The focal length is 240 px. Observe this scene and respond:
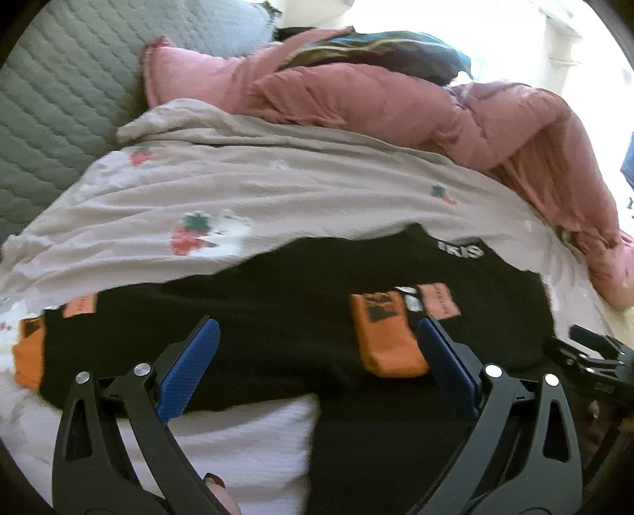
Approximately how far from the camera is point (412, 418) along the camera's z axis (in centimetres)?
14.6

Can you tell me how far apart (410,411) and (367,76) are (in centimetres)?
57.4

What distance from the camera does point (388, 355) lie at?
7.03 inches

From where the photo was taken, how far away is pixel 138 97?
15.63 inches

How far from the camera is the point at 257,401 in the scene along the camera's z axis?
143 millimetres

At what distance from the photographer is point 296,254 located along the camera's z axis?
0.799 feet

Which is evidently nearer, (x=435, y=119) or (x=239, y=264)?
(x=239, y=264)

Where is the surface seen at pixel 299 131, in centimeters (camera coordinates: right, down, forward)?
(-3.3, -24.0, 44.1)

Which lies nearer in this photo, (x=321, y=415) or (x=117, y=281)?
(x=321, y=415)

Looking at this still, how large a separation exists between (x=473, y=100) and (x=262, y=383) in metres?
0.698

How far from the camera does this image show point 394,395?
161 mm

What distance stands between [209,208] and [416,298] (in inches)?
10.18

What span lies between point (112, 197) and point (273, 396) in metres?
0.321

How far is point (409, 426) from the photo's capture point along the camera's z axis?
140mm

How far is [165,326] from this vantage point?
16.8 cm

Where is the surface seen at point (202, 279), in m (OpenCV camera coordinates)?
(-0.108, 0.024, 0.213)

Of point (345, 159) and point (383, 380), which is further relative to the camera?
point (345, 159)

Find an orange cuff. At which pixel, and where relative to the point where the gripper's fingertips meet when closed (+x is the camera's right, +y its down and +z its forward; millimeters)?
(386, 337), offset (61, 39, 68)
